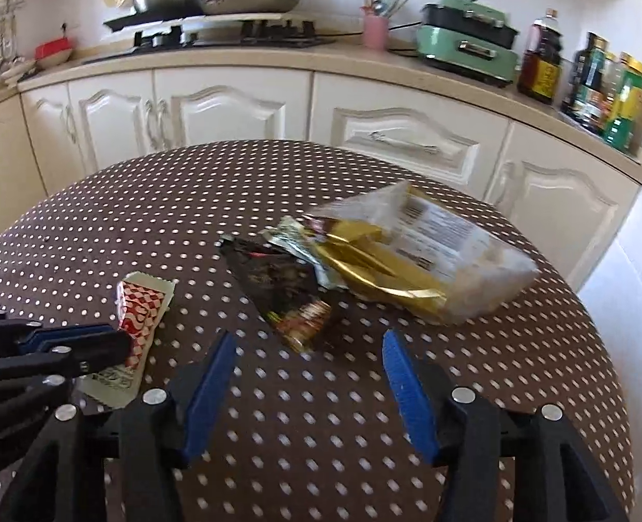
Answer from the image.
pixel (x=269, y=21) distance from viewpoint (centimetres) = 73.5
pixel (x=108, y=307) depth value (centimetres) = 16.8
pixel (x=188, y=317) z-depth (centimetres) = 17.3
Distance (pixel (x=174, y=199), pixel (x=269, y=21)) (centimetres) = 80.5
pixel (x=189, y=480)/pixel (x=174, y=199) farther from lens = pixel (x=174, y=199)
